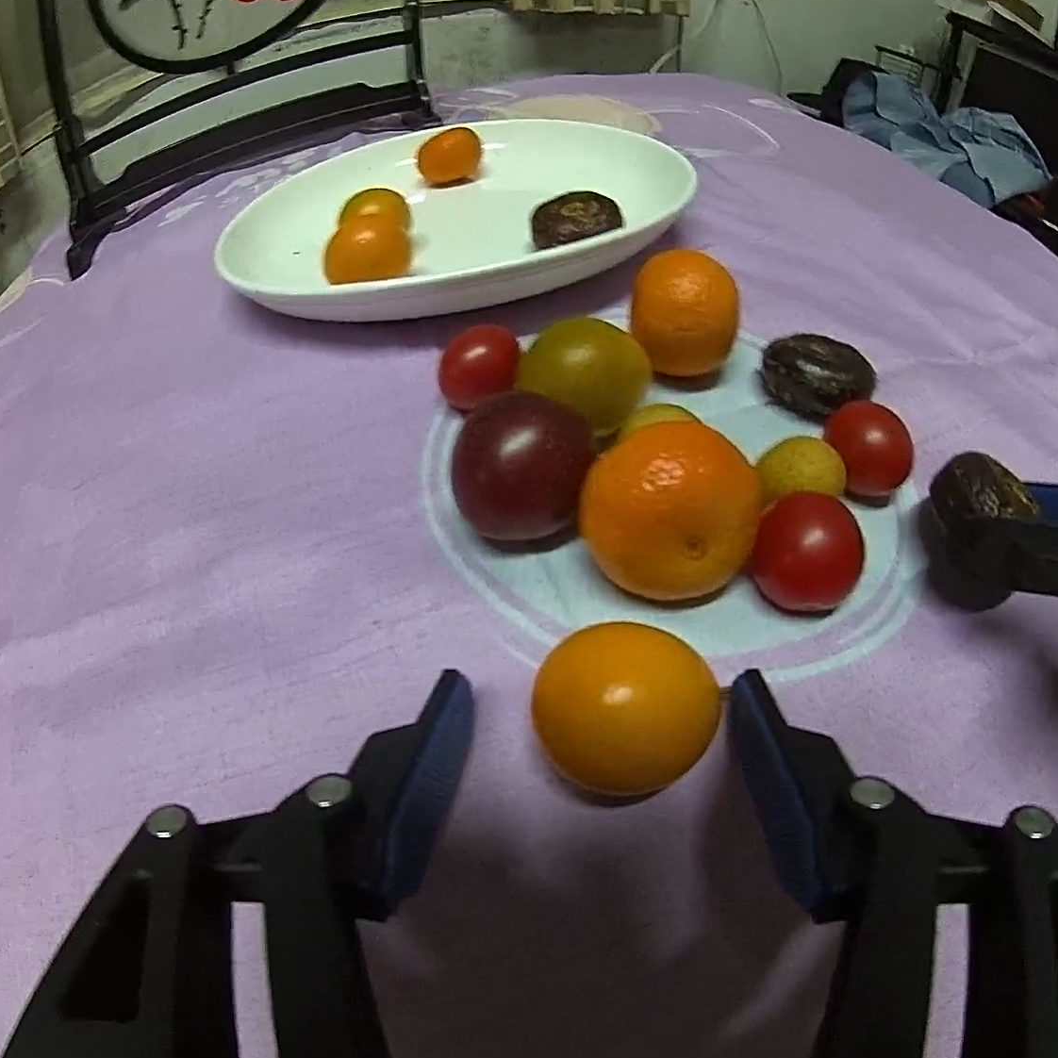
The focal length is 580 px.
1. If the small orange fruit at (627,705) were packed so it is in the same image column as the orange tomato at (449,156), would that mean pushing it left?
yes
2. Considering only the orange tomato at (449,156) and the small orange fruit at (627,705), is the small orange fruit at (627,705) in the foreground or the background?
the foreground
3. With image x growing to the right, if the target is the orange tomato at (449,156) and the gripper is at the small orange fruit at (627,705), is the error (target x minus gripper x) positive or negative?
negative
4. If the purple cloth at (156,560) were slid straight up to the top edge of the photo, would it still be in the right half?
no
